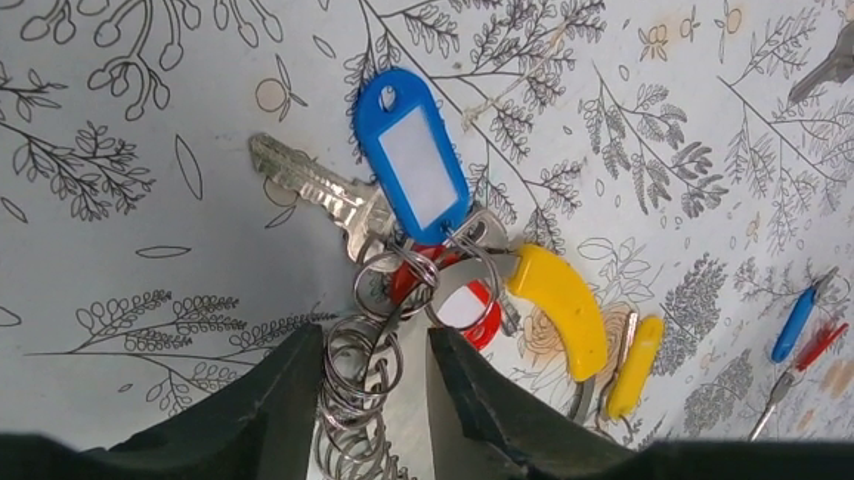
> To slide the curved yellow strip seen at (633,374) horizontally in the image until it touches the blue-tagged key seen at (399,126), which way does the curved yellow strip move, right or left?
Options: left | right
left
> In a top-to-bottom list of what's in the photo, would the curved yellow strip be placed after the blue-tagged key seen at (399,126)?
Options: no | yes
yes
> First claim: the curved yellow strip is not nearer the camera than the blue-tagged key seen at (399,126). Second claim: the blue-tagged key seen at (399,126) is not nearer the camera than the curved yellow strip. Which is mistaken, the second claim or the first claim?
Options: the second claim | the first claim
the second claim
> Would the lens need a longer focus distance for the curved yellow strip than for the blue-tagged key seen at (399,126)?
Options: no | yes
yes
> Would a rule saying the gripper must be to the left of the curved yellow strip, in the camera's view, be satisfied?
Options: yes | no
yes
